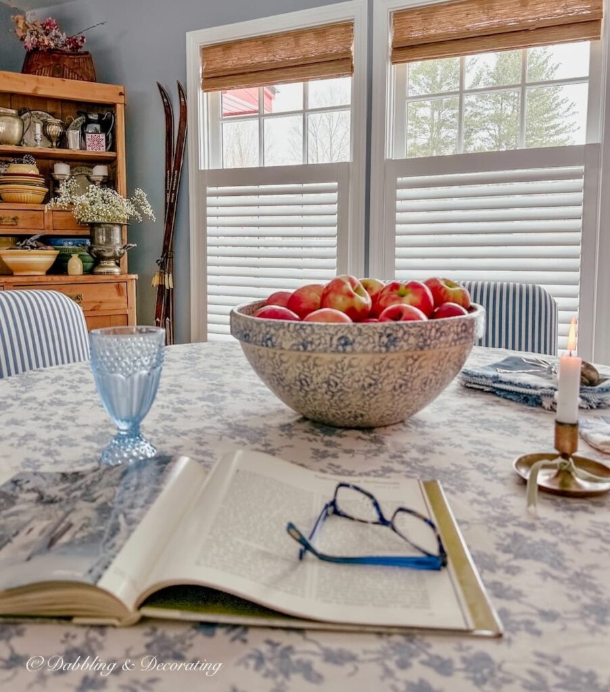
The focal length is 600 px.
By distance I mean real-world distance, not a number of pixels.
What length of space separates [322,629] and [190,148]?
9.97ft

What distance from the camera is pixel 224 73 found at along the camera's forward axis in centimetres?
300

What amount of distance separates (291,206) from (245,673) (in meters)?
2.70

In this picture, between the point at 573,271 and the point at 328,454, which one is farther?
the point at 573,271

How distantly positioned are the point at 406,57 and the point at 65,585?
2704 mm

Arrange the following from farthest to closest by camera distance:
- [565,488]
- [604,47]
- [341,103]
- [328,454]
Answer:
1. [341,103]
2. [604,47]
3. [328,454]
4. [565,488]

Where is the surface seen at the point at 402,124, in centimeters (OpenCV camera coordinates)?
(45, -103, 277)

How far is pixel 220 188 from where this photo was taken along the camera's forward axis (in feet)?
10.1

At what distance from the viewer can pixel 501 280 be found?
2.53 metres

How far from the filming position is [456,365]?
852 mm

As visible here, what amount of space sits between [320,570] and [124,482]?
22cm

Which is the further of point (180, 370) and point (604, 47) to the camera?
point (604, 47)

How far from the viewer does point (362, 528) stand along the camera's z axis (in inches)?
20.9

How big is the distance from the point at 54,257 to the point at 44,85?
0.84 meters

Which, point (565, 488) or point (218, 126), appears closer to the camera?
point (565, 488)

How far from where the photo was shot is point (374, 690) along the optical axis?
356 mm

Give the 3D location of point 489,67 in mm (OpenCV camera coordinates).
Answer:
(798, -1209, 2586)

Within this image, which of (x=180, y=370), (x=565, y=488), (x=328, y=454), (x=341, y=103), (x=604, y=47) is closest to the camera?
(x=565, y=488)

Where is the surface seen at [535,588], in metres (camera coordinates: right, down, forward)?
(0.18, 0.19, 0.46)

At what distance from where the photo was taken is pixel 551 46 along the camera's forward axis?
96.7 inches

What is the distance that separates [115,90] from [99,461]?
9.24 feet

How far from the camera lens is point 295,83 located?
2912 millimetres

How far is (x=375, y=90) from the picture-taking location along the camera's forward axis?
8.87ft
